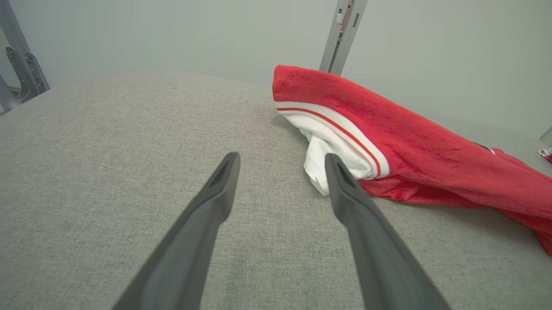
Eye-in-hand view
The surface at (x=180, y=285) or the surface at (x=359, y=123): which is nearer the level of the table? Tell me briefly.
The one that's lower is the surface at (x=359, y=123).
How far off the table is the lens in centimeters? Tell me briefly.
The camera is 16.8 centimetres above the table.
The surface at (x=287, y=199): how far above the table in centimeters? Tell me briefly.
The surface at (x=287, y=199) is 0.0 centimetres above the table.
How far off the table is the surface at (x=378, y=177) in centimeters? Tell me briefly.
Measured up from the table, the surface at (x=378, y=177) is at 2.5 centimetres.
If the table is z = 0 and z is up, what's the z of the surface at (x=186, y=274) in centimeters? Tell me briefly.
The surface at (x=186, y=274) is 10.0 centimetres above the table.
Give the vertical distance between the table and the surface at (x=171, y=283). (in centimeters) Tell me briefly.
Relative to the table, the height of the surface at (x=171, y=283) is 10.2 centimetres.
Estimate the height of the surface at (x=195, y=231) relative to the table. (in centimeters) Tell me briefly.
The surface at (x=195, y=231) is 10.0 centimetres above the table.
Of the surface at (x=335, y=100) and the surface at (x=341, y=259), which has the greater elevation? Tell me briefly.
The one that's higher is the surface at (x=335, y=100).
